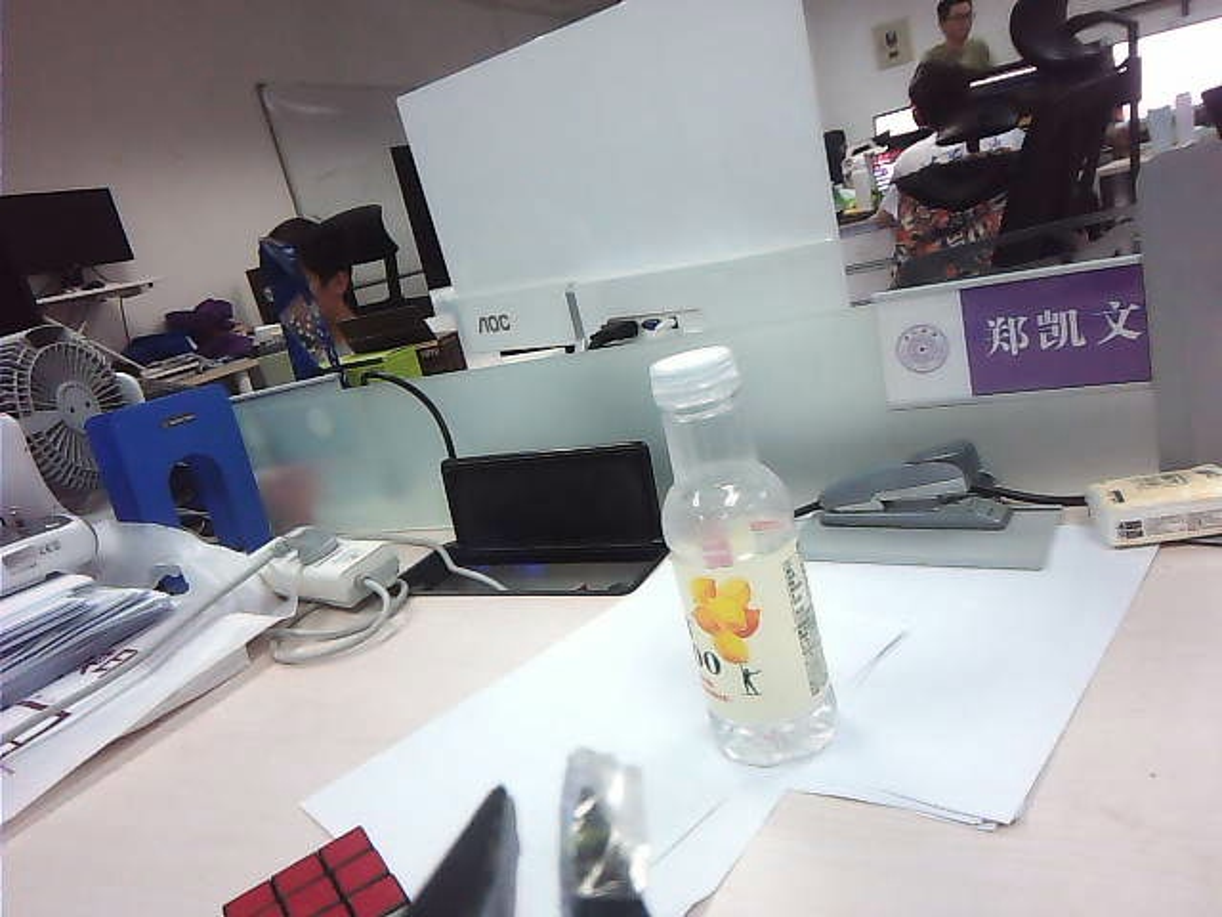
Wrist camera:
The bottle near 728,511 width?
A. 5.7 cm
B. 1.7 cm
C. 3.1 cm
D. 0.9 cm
A

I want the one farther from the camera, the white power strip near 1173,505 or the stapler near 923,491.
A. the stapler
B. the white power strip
A

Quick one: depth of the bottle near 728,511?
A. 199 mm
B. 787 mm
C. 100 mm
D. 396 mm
D

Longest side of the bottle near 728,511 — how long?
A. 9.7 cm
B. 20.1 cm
B

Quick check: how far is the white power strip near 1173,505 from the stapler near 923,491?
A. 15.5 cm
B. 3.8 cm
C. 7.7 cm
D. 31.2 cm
A

